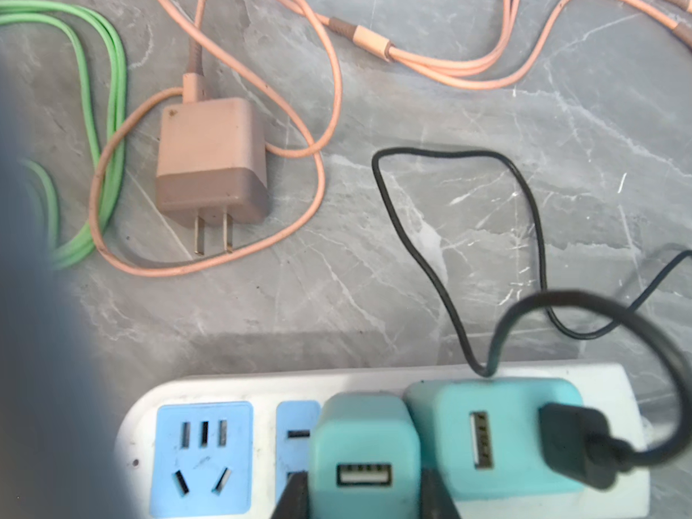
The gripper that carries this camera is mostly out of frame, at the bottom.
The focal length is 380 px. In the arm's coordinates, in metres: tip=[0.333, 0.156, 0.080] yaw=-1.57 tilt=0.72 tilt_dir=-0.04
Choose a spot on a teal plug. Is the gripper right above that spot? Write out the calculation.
Teal plug: pixel (365, 509)
Where the gripper would land: (370, 493)
Error right in the image ≈ -0.001 m
Error up in the image ≈ 0.000 m
Image right, in the arm's axes = (cos(yaw), sin(yaw)) = (cos(-1.57), sin(-1.57)) = (0.001, -1.000)
Image up, in the arm's axes = (-sin(yaw), cos(yaw)) = (1.000, 0.001)
Move = error right × image right + error up × image up = -0.001 × (0.001, -1.000) + 0.000 × (1.000, 0.001) = (0.000, 0.001) m
New position = tip + move = (0.333, 0.156) + (0.000, 0.001) = (0.333, 0.157) m
Distance to move = √(0.000² + 0.001²) = 0.001 m
Lined up (within 0.02 m)? 0.001 < 0.02, so yes
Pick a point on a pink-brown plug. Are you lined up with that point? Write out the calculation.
Pink-brown plug: pixel (209, 160)
Where the gripper would land: (370, 493)
Error right in the image ≈ -0.066 m
Error up in the image ≈ 0.108 m
Image right, in the arm's axes = (cos(yaw), sin(yaw)) = (cos(-1.57), sin(-1.57)) = (0.001, -1.000)
Image up, in the arm's axes = (-sin(yaw), cos(yaw)) = (1.000, 0.001)
Move = error right × image right + error up × image up = -0.066 × (0.001, -1.000) + 0.108 × (1.000, 0.001) = (0.108, 0.066) m
New position = tip + move = (0.333, 0.156) + (0.108, 0.066) = (0.441, 0.222) m
Distance to move = √(0.108² + 0.066²) = 0.127 m
Lined up (within 0.02 m)? 0.127 ≥ 0.02, so no
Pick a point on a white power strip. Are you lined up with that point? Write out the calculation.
White power strip: pixel (201, 385)
Where the gripper would land: (370, 493)
Error right in the image ≈ -0.060 m
Error up in the image ≈ 0.024 m
Image right, in the arm's axes = (cos(yaw), sin(yaw)) = (cos(-1.57), sin(-1.57)) = (0.001, -1.000)
Image up, in the arm's axes = (-sin(yaw), cos(yaw)) = (1.000, 0.001)
Move = error right × image right + error up × image up = -0.060 × (0.001, -1.000) + 0.024 × (1.000, 0.001) = (0.024, 0.060) m
New position = tip + move = (0.333, 0.156) + (0.024, 0.060) = (0.357, 0.216) m
Distance to move = √(0.024² + 0.060²) = 0.065 m
Lined up (within 0.02 m)? 0.065 ≥ 0.02, so no
